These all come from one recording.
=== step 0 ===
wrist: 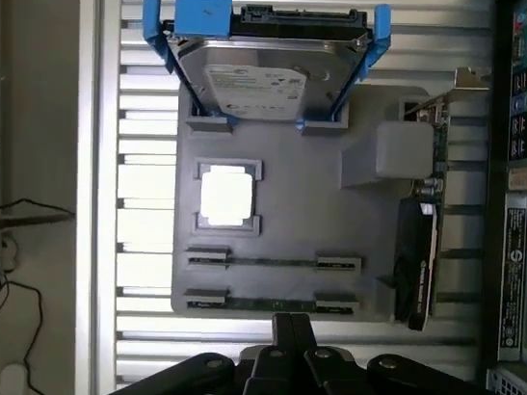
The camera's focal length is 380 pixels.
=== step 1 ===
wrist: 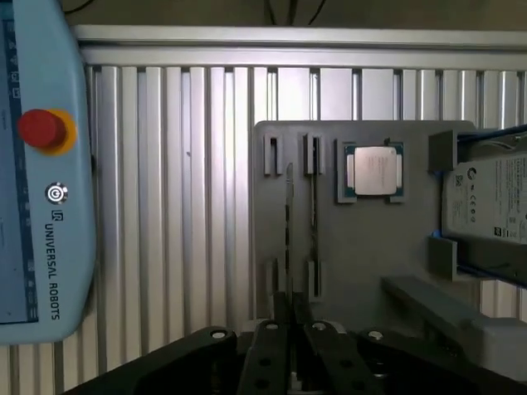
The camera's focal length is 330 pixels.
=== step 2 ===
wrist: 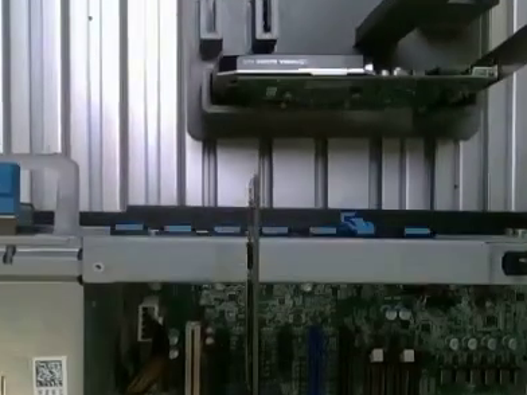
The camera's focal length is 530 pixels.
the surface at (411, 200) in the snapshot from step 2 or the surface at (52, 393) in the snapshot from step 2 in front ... surface at (52, 393) in the snapshot from step 2
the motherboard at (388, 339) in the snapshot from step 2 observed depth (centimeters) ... 36.4
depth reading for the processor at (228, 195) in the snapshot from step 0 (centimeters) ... 31.5
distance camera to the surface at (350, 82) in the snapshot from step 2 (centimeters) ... 30.9
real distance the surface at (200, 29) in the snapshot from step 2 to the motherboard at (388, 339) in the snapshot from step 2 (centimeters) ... 24.1
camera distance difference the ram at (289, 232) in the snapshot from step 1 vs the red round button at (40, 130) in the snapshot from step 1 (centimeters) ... 5.4
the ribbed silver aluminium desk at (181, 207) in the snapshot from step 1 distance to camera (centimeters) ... 30.2
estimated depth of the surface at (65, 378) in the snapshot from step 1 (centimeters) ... 29.6
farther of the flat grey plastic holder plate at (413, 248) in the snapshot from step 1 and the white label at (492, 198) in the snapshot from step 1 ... flat grey plastic holder plate
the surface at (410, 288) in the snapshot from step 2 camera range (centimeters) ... 36.8
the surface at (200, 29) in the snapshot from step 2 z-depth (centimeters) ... 34.7
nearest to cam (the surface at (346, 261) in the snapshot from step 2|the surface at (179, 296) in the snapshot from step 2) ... surface at (346, 261) in the snapshot from step 2
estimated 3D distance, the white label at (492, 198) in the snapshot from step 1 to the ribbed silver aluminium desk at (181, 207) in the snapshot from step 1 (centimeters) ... 25.0
